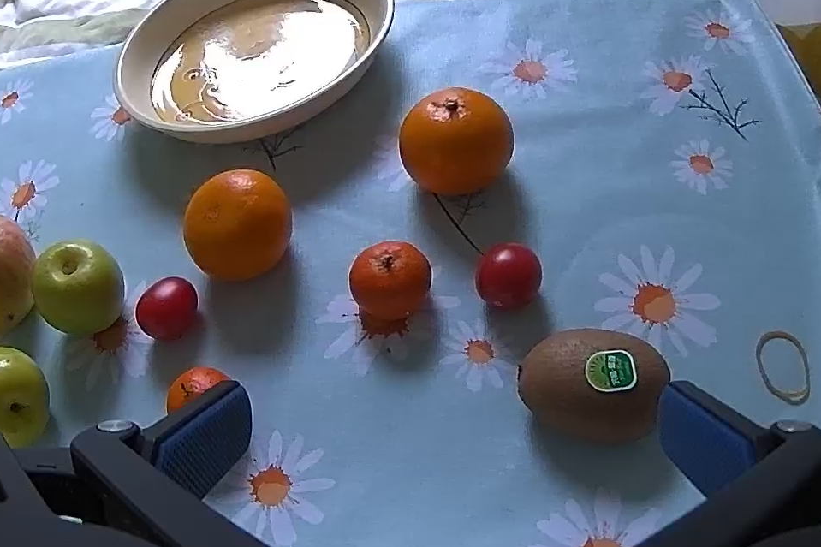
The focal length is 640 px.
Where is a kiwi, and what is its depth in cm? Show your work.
Location: (557, 391)
Opposite edges: (574, 435), (608, 330)
Apparent size = √((608 - 574)² + (435 - 330)²) = 110 px
Real size ≈ 4.7 cm
Depth = focal length × real size / apparent size = 640 × 4.7 / 110 = 27.3 cm
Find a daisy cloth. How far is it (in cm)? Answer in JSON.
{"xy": [676, 187], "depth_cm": 35.4}
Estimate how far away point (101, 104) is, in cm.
43.0
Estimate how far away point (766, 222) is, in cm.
33.6
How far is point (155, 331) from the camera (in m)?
0.303
